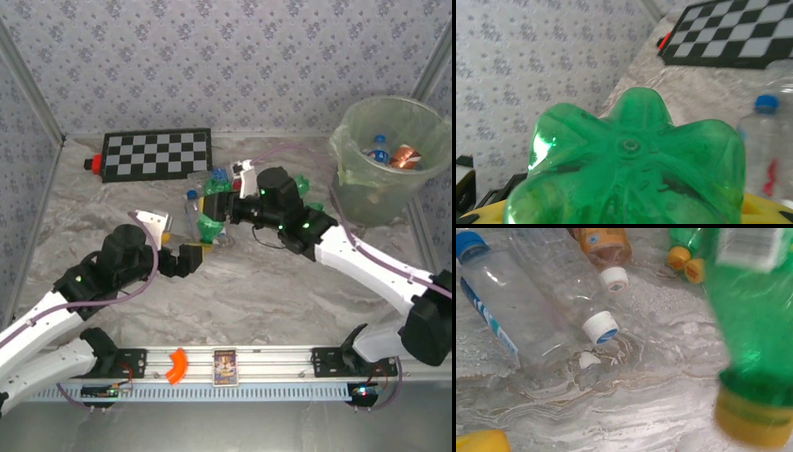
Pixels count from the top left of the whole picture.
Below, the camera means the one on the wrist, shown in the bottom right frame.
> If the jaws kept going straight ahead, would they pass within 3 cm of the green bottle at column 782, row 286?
No
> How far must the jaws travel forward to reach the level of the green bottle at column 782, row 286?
Approximately 0.015 m.
